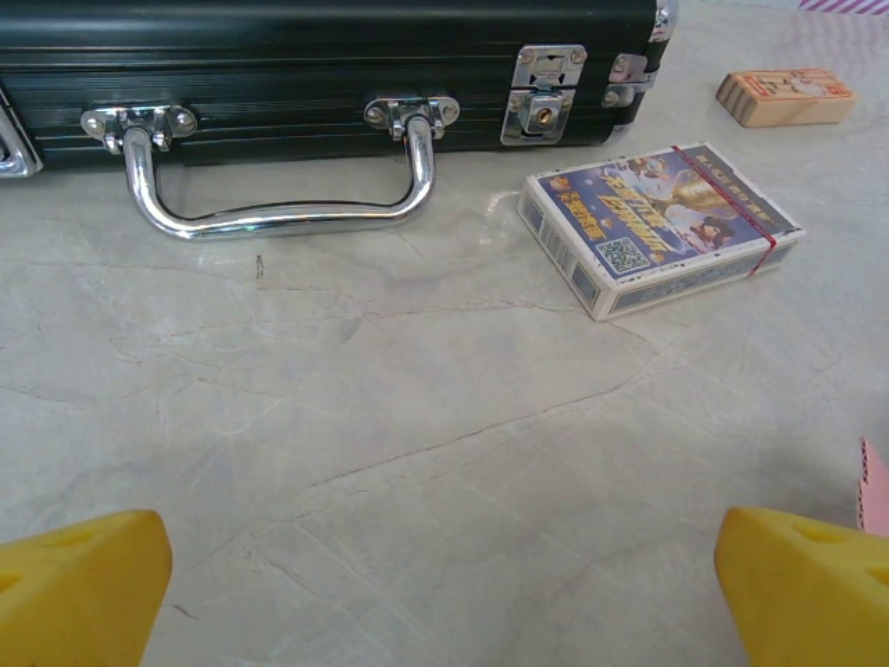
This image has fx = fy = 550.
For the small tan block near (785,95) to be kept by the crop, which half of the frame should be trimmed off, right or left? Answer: left
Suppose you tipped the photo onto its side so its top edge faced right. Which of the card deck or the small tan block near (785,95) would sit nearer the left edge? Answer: the card deck
